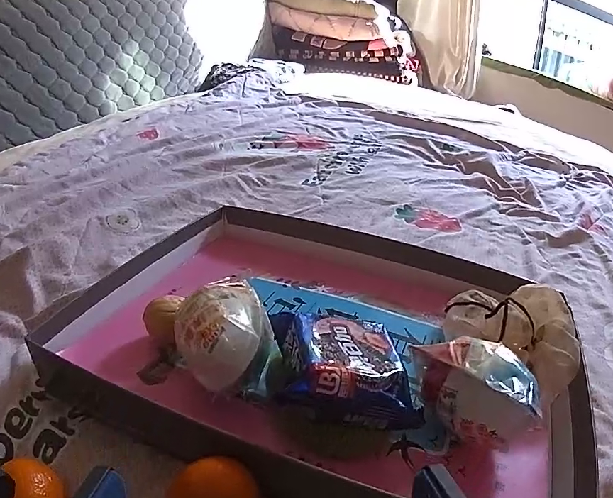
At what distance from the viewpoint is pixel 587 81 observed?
2.585 meters

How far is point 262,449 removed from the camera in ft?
0.509

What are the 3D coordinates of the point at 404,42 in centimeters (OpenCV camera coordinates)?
(48.0, -102.7, 192.9)

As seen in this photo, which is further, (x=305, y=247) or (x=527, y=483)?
(x=305, y=247)

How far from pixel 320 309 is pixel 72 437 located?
0.601ft

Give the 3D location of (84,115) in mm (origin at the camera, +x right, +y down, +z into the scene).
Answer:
(-487, -332, 876)

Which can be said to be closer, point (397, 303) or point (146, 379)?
point (146, 379)

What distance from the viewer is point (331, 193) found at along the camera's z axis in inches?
20.06

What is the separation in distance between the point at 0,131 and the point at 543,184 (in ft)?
3.169

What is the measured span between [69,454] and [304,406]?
12.1cm

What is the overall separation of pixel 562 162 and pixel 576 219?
32.8cm

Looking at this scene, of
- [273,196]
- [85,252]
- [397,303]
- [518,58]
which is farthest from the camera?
[518,58]

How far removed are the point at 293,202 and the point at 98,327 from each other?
0.272 m

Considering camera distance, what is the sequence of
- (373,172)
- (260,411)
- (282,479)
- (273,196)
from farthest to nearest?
(373,172) → (273,196) → (260,411) → (282,479)

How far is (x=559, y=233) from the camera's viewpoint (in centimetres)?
48.6

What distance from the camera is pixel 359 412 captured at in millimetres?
178

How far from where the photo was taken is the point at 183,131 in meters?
0.691

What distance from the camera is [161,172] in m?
0.525

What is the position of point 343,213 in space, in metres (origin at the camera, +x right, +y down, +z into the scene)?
(0.039, -0.039, 0.467)

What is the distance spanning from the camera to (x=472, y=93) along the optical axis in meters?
2.433

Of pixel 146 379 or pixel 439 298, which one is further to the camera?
pixel 439 298

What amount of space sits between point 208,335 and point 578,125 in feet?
9.755

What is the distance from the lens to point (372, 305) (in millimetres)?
313
